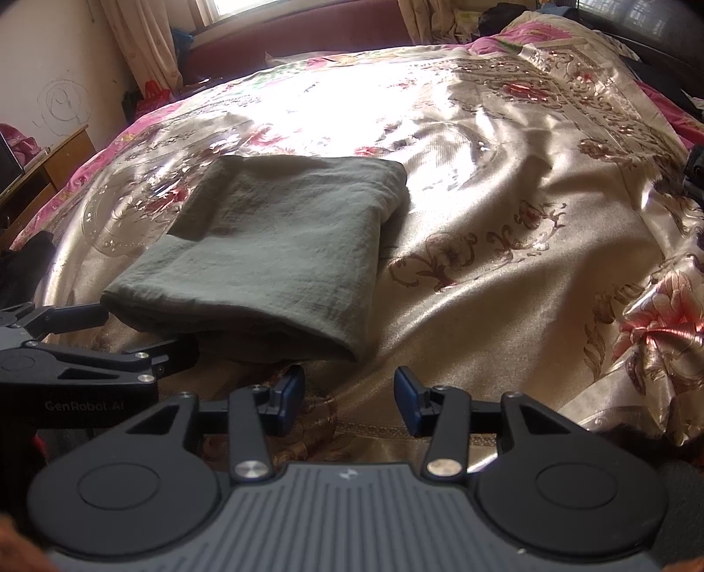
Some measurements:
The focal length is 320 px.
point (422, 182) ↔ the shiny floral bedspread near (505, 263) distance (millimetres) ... 141
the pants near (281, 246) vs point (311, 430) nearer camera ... point (311, 430)
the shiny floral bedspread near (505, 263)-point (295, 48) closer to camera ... shiny floral bedspread near (505, 263)
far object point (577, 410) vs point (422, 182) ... point (422, 182)
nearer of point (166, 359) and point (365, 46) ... point (166, 359)
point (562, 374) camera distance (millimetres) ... 163
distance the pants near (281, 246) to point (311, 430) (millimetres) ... 124
